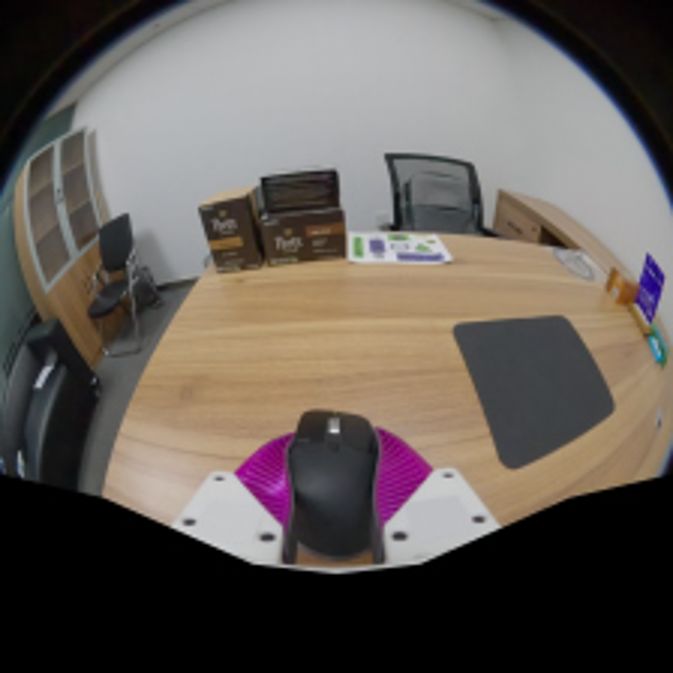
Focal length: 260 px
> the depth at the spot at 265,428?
about 24.5 centimeters
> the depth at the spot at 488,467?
about 19.4 centimeters
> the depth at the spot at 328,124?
about 117.2 centimeters
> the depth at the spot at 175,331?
about 35.9 centimeters
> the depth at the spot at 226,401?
about 26.9 centimeters
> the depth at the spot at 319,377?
about 28.7 centimeters
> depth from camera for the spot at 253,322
about 36.0 centimeters
